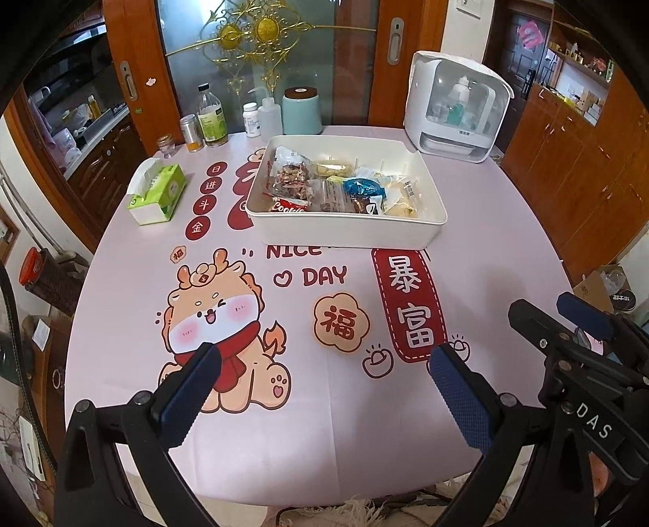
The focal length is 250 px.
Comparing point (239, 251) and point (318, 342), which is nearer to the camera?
point (318, 342)

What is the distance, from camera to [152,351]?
0.32 meters

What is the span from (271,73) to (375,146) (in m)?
0.40

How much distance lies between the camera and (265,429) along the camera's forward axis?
0.900 ft

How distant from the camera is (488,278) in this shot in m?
0.40

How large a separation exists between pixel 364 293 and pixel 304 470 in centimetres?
27.3

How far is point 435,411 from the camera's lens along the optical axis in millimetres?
284

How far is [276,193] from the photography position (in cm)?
42.0

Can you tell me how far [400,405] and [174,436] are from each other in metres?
0.30

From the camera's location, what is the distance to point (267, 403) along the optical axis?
0.961 ft

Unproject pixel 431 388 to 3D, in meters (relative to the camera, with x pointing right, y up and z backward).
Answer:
(0.153, -0.161, -0.301)

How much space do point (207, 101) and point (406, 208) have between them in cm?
58.4

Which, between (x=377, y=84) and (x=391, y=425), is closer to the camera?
(x=391, y=425)

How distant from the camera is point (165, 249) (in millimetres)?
421

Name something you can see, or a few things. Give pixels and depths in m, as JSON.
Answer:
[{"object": "snacks", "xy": [332, 188], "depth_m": 0.417}, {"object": "bench", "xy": [486, 283], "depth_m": 0.389}, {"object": "white rectangular tray", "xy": [344, 233], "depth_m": 0.383}]

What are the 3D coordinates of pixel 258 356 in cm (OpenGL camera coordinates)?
(-8.9, -11.4, -32.5)

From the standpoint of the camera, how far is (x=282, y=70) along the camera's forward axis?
527 mm

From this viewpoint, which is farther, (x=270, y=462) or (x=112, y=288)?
(x=112, y=288)
